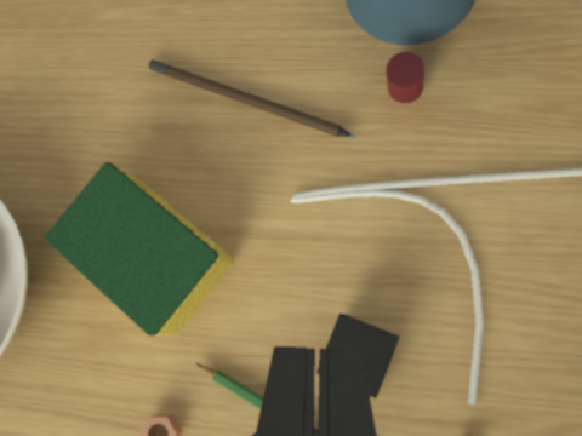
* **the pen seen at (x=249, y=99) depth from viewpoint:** 0.367 m.
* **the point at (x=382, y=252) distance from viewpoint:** 0.339 m.
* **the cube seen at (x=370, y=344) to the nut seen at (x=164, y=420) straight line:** 0.131 m.
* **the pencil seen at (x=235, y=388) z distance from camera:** 0.336 m.
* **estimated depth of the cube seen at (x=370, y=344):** 0.299 m.
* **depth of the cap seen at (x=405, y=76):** 0.330 m.
